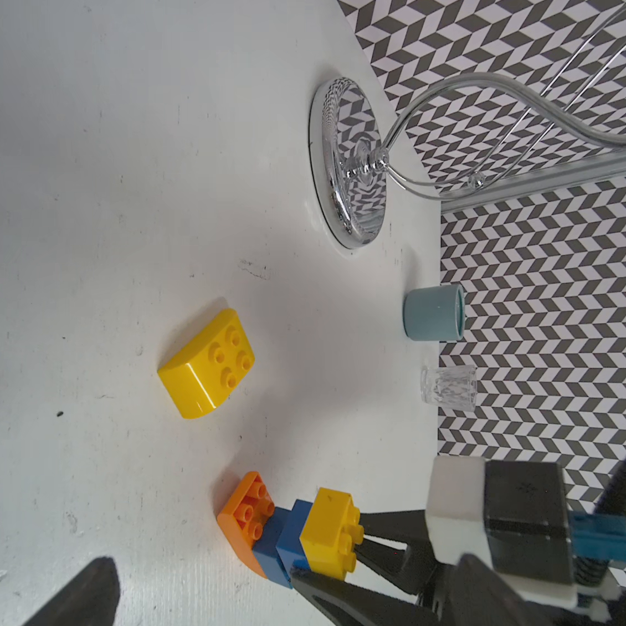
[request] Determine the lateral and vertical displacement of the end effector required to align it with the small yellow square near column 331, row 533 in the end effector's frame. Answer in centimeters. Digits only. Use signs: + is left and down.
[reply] [-3.8, 8.7]
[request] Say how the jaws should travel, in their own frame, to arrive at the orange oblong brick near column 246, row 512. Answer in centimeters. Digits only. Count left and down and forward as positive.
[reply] [0.9, 10.7, 10.7]
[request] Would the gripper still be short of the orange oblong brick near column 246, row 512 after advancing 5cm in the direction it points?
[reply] Yes.
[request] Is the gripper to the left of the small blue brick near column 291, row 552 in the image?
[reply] Yes.
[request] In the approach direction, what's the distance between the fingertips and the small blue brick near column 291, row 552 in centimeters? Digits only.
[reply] 8.4
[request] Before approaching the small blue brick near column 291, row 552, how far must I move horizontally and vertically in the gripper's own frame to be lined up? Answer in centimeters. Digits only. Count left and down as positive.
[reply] [-1.7, 11.0]
